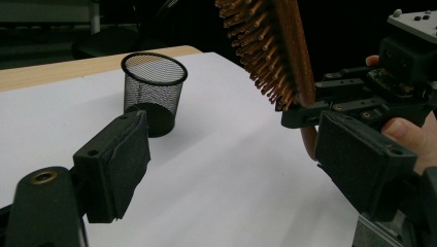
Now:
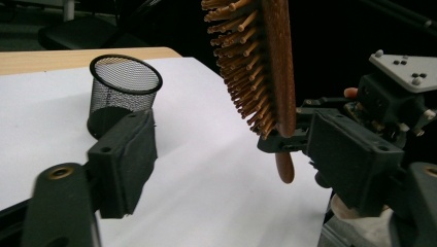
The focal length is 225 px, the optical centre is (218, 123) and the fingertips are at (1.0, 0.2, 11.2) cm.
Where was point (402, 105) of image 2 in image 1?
[429, 61]
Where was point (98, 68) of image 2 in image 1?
[128, 66]
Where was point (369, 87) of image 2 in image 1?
[391, 50]
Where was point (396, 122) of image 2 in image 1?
[425, 81]
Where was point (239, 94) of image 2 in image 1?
[256, 69]
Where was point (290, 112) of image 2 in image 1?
[307, 78]
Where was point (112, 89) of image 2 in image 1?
[143, 82]
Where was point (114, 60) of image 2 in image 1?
[142, 57]
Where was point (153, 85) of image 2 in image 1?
[179, 76]
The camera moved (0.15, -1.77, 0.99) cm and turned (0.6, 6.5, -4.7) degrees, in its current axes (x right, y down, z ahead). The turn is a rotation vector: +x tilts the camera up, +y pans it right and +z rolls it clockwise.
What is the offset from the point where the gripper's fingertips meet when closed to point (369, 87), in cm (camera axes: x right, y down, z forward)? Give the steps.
Same point in image 1: (391, 50)
Lens distortion: small
Without the rotation = (391, 50) rotated by (-0.6, -6.5, 4.7) degrees = (358, 70)
Parallax in y = 70 - 87 = -17 px
Pixels from centre = 70 - 123 = -53 px
Depth = (focal length * move down - pixels from centre * move ahead) / parallax = (225 * (-1.77) - (-53) * 0.99) / (-17) = (-398.25 - (-52.47)) / (-17) = -345.78 / (-17) = 20.3 cm
Right of the camera: about 13.8 cm
Down from the camera: about -3.3 cm
Offset = (right, down, depth) - fingertips = (13.8, -3.3, 20.3) - (1.0, 0.2, 11.2) = (12.8, -3.5, 9.1) cm
Is that point where the fingertips would close? no
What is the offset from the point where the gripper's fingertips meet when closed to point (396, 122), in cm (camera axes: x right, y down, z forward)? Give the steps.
Same point in image 1: (425, 81)
Lens distortion: small
Without the rotation = (425, 81) rotated by (-0.6, -6.5, 4.7) degrees = (384, 102)
Parallax in y = 102 - 122 = -20 px
Pixels from centre = 102 - 123 = -21 px
Depth = (focal length * move down - pixels from centre * move ahead) / parallax = (225 * (-1.77) - (-21) * 0.99) / (-20) = (-398.25 - (-20.79)) / (-20) = -377.46 / (-20) = 18.9 cm
Right of the camera: about 15.2 cm
Down from the camera: about 0.0 cm
Offset = (right, down, depth) - fingertips = (15.2, 0.0, 18.9) - (1.0, 0.2, 11.2) = (14.2, -0.2, 7.7) cm
Is that point where the fingertips would close? no
